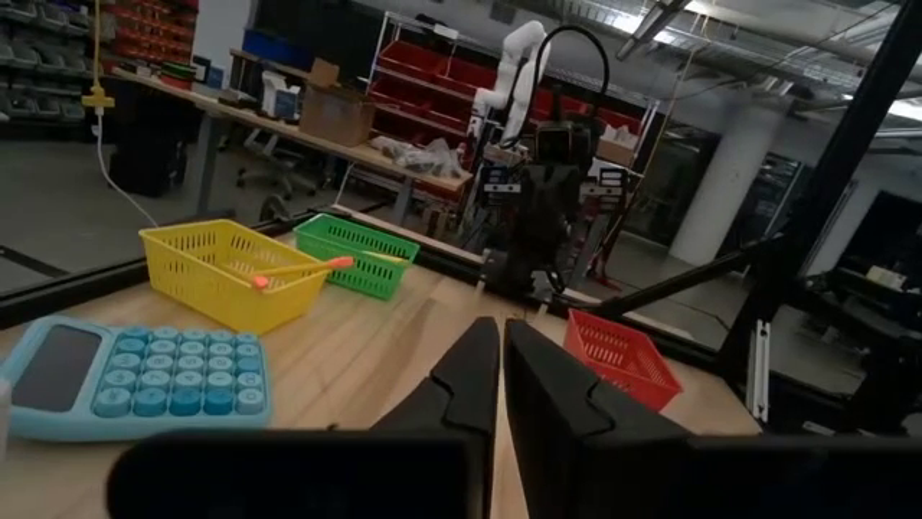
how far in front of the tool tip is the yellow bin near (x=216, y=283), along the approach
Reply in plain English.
The fingertips would draw even with the yellow bin near (x=216, y=283) after a forward move of 11.4 inches.

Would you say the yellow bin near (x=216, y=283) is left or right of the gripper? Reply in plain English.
For alignment with the yellow bin near (x=216, y=283), the direction of travel is left.

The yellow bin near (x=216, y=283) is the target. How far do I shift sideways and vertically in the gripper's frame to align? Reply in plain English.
The alignment correction needed for the yellow bin near (x=216, y=283) in gripper coordinates is 9.2 inches left and 4.1 inches down.

